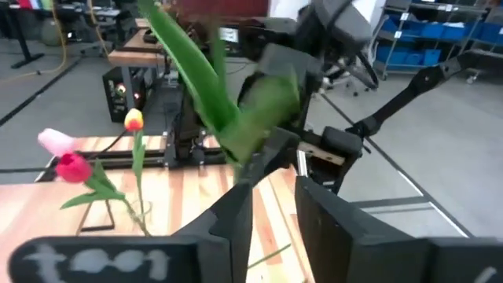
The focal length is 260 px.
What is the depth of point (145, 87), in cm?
284.6
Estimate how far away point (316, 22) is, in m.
0.258
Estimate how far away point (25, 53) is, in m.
3.617
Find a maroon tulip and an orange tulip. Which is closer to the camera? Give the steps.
Maroon tulip: pixel (74, 170), depth: about 33.1 cm
Orange tulip: pixel (134, 121), depth: about 47.3 cm
Comparison: 33.1 < 47.3
Closer: maroon tulip
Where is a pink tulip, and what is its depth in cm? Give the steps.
Pixel: (58, 142)
Edge pixels: (38, 135), (73, 150)
Size in the image = sqrt((73 - 38)^2 + (150 - 135)^2) = 38 px
Actual size: about 5.0 cm
Depth = focal length * actual size / size in the image = 260 * 5.0 / 38 = 34.2 cm
